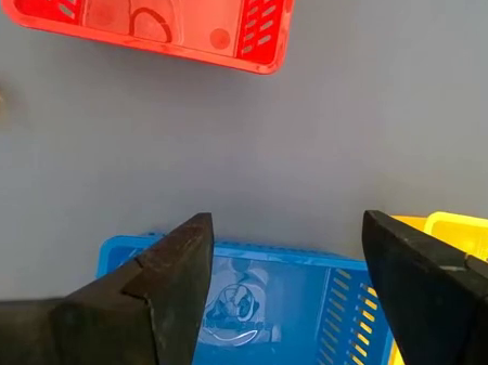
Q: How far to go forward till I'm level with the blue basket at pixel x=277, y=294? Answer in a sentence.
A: To be level with the blue basket at pixel x=277, y=294, the gripper must still advance 9.0 centimetres.
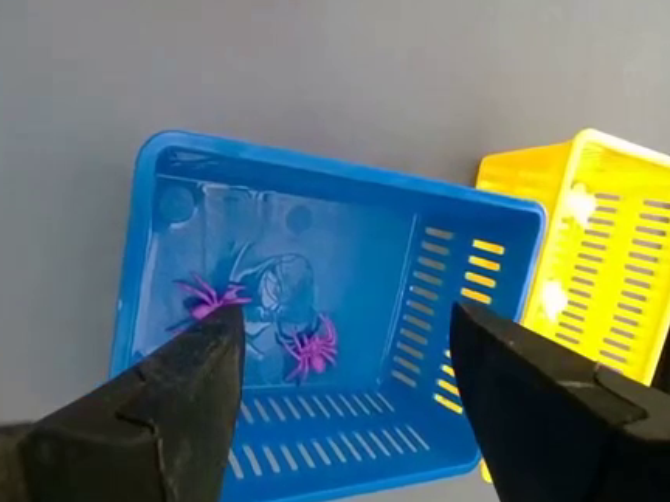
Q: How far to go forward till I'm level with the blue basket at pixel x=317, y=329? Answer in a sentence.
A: To be level with the blue basket at pixel x=317, y=329, the gripper must still advance 9.9 centimetres.
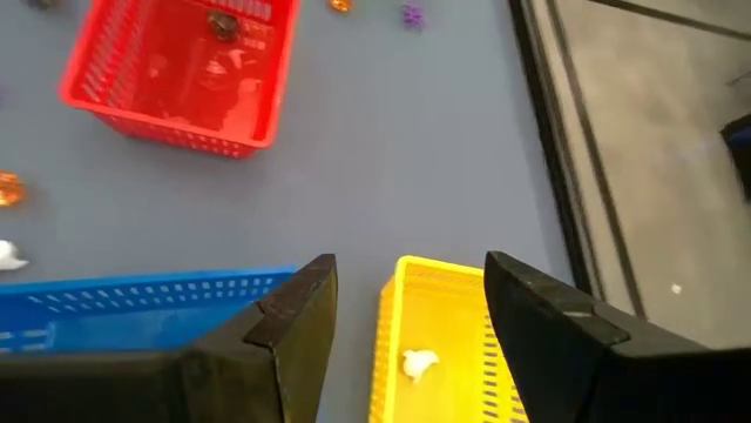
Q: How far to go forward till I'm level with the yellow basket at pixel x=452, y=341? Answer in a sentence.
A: To be level with the yellow basket at pixel x=452, y=341, the gripper must still advance 15.1 centimetres.
